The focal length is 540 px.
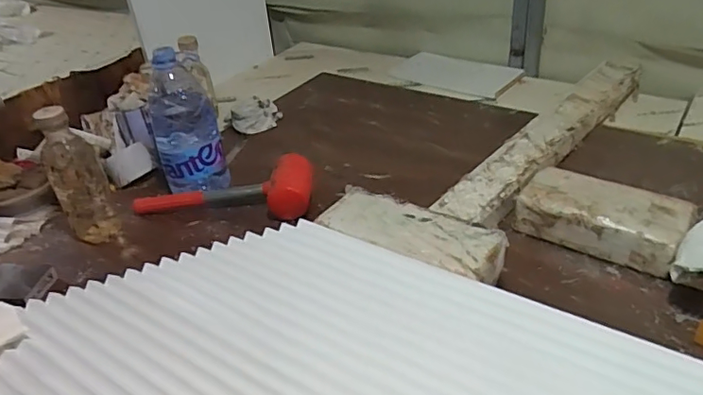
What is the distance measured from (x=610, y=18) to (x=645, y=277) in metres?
0.764

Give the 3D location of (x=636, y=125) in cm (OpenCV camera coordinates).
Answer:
(54.7, -13.9, 103.5)

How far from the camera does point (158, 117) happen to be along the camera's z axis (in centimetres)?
87.7

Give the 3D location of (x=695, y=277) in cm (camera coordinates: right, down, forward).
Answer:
(36.6, 8.5, 57.4)

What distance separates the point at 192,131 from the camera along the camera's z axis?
2.882 feet

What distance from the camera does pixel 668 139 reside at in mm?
974

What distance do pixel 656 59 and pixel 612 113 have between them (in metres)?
0.252

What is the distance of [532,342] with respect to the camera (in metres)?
0.469

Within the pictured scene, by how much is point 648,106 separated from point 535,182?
1.697ft

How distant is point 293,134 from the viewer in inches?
42.93

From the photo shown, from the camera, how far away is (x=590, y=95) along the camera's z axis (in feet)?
3.402

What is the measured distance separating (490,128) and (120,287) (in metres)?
0.708

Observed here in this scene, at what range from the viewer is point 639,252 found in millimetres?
670

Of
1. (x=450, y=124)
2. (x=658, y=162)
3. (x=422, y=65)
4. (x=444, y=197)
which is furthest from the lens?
(x=422, y=65)

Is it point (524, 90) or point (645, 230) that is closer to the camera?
point (645, 230)

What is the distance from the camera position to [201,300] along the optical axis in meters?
0.569

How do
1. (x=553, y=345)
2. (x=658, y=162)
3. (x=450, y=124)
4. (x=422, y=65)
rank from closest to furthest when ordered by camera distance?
(x=553, y=345)
(x=658, y=162)
(x=450, y=124)
(x=422, y=65)

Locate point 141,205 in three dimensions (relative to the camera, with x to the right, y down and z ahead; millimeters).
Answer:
(-345, 13, 885)

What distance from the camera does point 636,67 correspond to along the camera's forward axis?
1.198 metres

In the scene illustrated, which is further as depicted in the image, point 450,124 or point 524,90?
point 524,90

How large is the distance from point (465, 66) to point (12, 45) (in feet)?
5.943

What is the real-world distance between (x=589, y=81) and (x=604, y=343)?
777 millimetres

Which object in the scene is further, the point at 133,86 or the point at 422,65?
the point at 422,65
